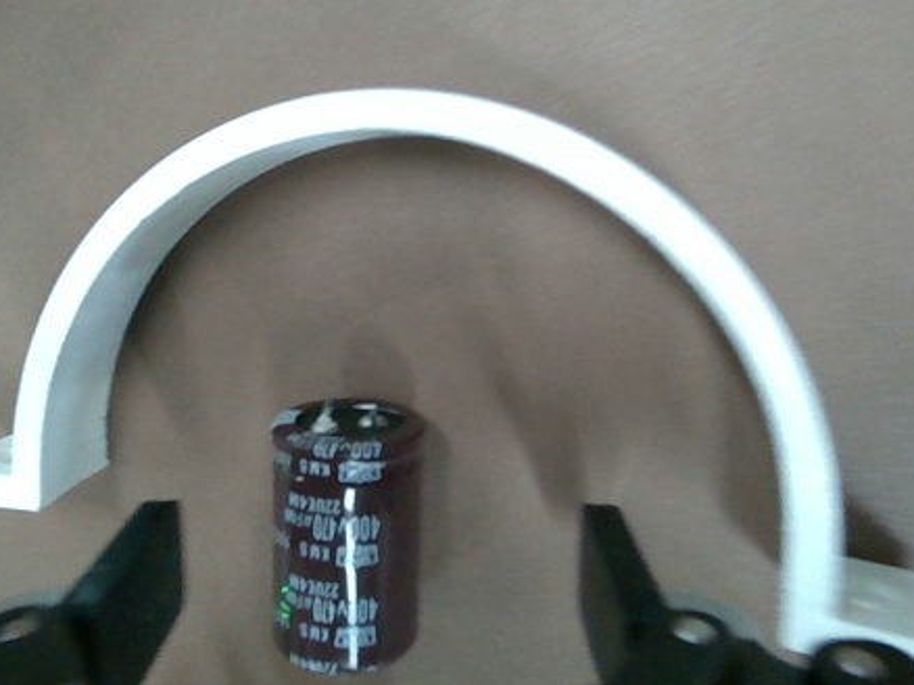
| camera-to-white curved bracket distance | 6 in |
| the dark capacitor @ (349,533) to the white curved bracket @ (447,115) dist | 3 in |
| the dark capacitor span across | 1 in |
